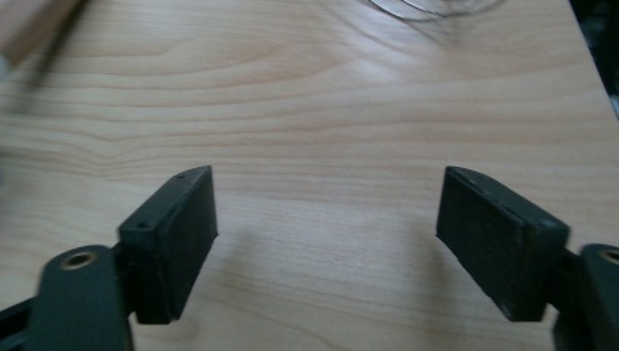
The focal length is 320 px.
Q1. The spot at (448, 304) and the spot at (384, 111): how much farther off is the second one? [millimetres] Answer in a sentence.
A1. Along the optical axis, the spot at (384, 111) is offset behind the spot at (448, 304) by 37 millimeters.

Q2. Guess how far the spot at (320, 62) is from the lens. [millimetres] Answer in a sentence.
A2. The distance from the camera to the spot at (320, 62) is 154 millimeters.

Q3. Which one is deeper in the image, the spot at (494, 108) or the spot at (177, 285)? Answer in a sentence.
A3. Measured from the camera, the farther of the spot at (177, 285) and the spot at (494, 108) is the spot at (494, 108).

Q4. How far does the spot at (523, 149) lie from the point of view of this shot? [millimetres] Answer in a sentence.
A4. Measured from the camera, the spot at (523, 149) is 126 millimeters away.

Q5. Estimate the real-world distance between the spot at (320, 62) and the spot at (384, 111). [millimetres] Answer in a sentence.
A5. The segment joining the spot at (320, 62) and the spot at (384, 111) has a length of 42 millimeters.

